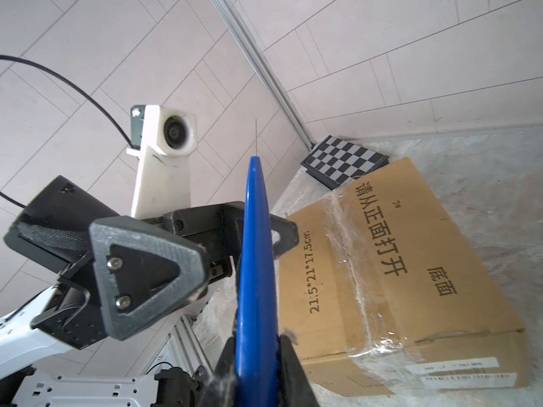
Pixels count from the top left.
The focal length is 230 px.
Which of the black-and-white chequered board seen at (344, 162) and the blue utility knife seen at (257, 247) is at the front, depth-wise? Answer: the blue utility knife
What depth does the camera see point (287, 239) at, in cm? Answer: ~16.2 cm
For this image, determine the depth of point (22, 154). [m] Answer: ~0.479 m
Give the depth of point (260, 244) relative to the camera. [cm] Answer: ~9.2 cm
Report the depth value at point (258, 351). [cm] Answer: ~6.9 cm
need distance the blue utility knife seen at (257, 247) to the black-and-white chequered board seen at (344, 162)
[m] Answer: ~0.597 m
